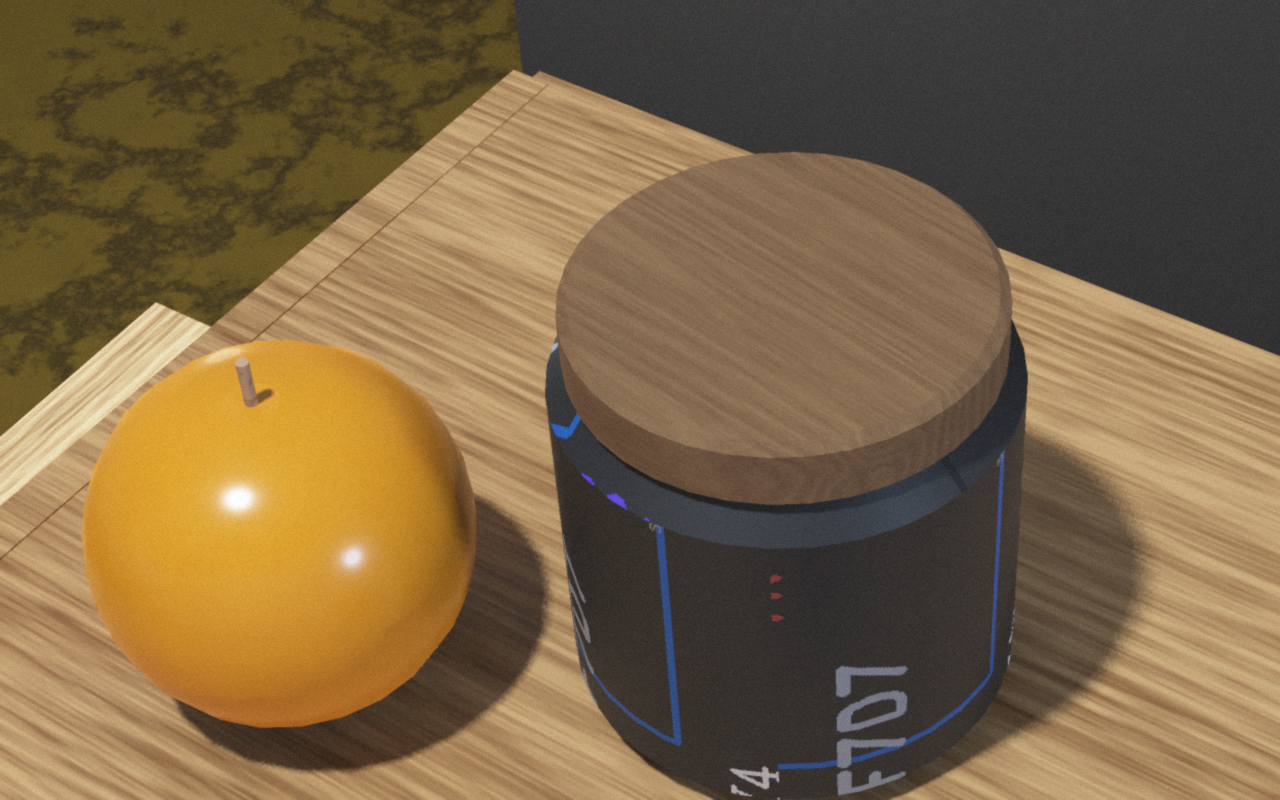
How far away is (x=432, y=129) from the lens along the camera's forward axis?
8.356ft

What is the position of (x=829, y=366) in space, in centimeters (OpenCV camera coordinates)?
(3.2, -0.6, 42.0)

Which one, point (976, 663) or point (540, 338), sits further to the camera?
point (540, 338)

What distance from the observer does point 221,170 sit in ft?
8.269

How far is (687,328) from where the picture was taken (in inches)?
16.90

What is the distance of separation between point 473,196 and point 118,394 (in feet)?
2.437

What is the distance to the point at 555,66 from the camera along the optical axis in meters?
1.596

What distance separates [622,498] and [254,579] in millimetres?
70

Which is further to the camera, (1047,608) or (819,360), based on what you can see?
(1047,608)

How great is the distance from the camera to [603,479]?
0.431m

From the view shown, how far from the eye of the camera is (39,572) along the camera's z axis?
1.731 feet

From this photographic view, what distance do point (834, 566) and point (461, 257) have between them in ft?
0.644

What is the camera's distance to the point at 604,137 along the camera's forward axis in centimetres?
62.2

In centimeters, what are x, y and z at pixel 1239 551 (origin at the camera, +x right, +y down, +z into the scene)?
(12.2, 3.1, 51.1)

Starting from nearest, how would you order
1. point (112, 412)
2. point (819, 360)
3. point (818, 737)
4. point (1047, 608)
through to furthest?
point (819, 360), point (818, 737), point (1047, 608), point (112, 412)

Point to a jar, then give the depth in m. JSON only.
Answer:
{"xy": [789, 471], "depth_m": 0.410}

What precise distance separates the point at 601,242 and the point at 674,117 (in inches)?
44.25

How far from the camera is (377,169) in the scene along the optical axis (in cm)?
250.6
